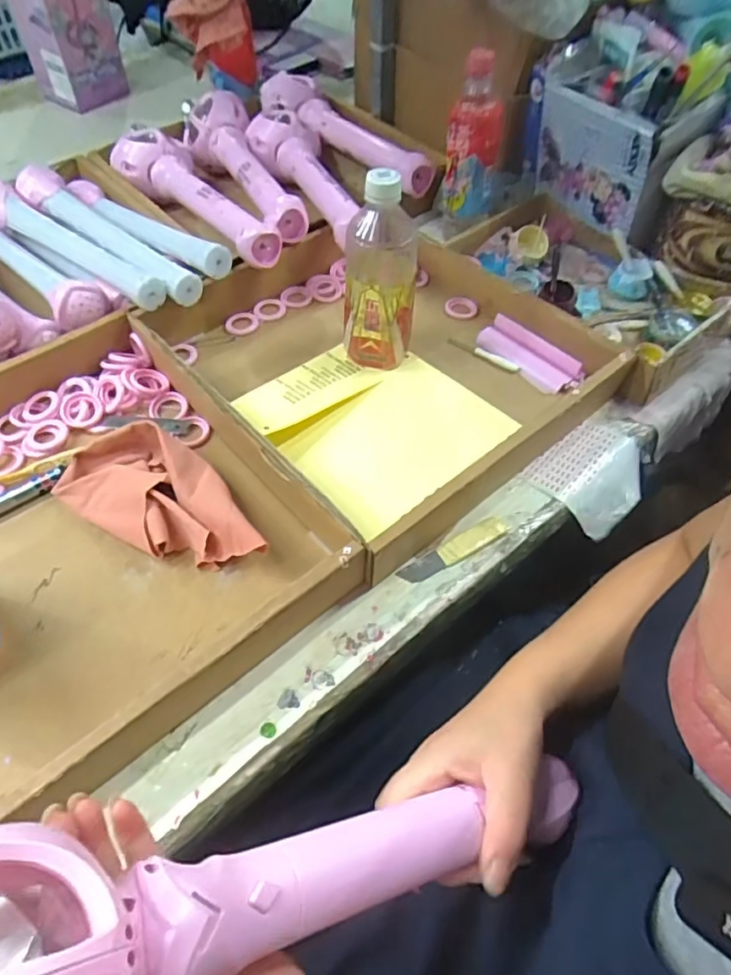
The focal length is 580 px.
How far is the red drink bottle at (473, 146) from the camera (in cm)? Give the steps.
Opposite edges: (482, 47), (466, 224)
Actual span ≈ 21.4 cm
Apparent span = √((482 - 466)² + (224 - 47)²) = 178 px
Depth = focal length · actual span / apparent span = 580 · 21.4 / 178 = 69.7 cm
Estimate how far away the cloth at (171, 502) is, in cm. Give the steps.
Opposite edges: (93, 440), (263, 550)
Actual span ≈ 17.0 cm
Apparent span = √((263 - 93)² + (550 - 440)²) = 202 px
Depth = focal length · actual span / apparent span = 580 · 17.0 / 202 = 48.8 cm
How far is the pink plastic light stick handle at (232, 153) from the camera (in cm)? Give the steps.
Opposite edges: (202, 96), (291, 244)
Actual span ≈ 22.1 cm
Apparent span = √((291 - 202)² + (244 - 96)²) = 173 px
Depth = focal length · actual span / apparent span = 580 · 22.1 / 173 = 74.1 cm
